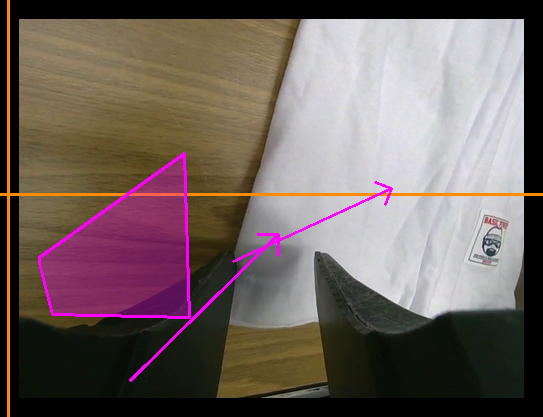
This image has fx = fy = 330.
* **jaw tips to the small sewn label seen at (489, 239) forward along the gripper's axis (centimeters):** 5.9
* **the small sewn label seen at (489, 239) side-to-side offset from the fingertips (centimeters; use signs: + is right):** +15.6
